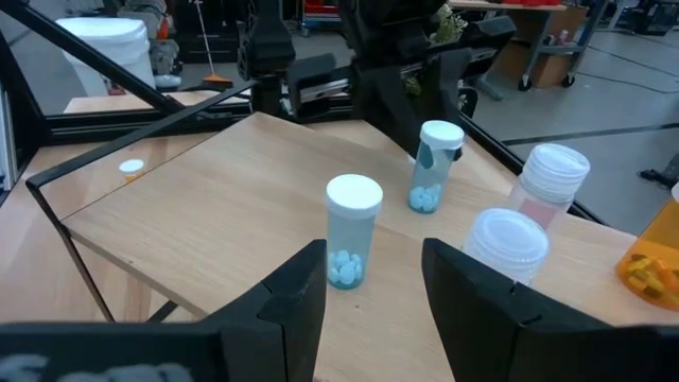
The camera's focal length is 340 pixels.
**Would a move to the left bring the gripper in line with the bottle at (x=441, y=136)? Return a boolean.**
false

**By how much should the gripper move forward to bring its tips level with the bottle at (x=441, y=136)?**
11.0 cm more.

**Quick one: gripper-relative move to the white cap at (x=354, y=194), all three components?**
Move the gripper 0.4 cm to the left, 0.1 cm up and 4.9 cm forward.

